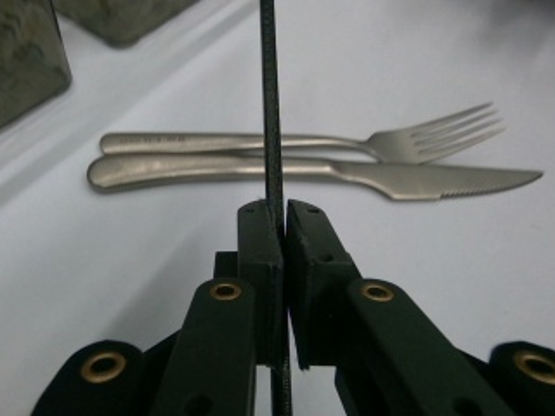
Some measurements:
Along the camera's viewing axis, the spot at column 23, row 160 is 15.5 centimeters out.
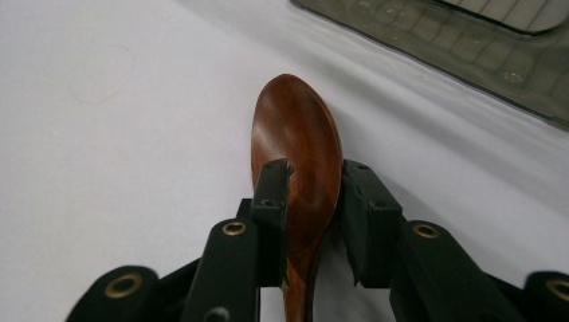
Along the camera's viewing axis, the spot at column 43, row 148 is 14.7 centimeters out.
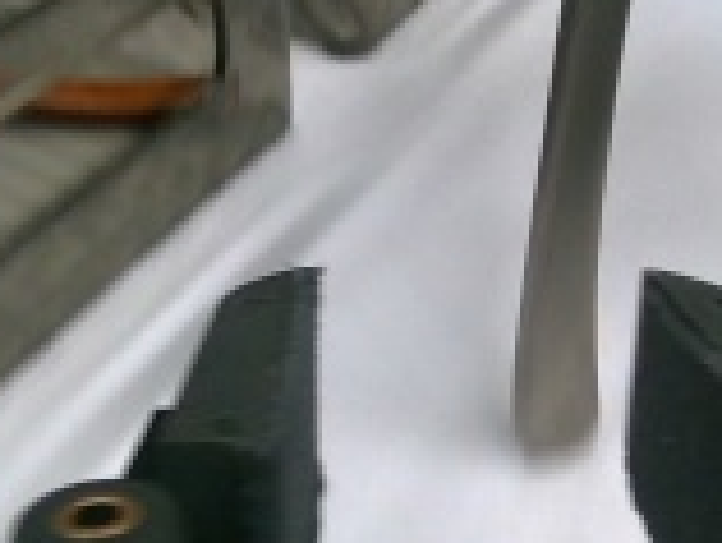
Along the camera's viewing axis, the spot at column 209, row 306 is 23.8 centimeters out.
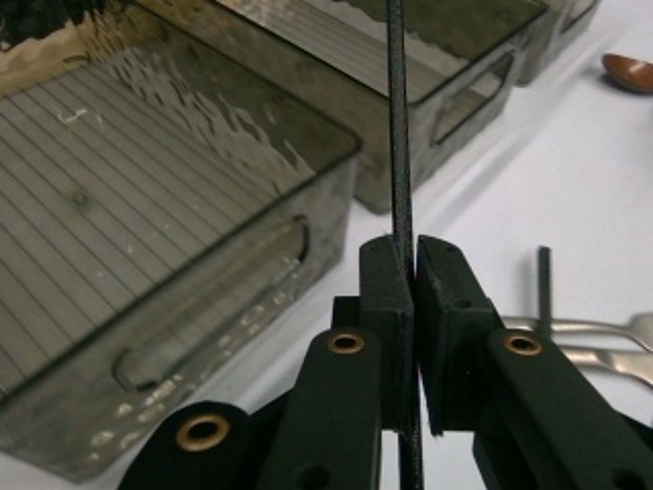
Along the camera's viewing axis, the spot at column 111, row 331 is 13.1 centimeters out.
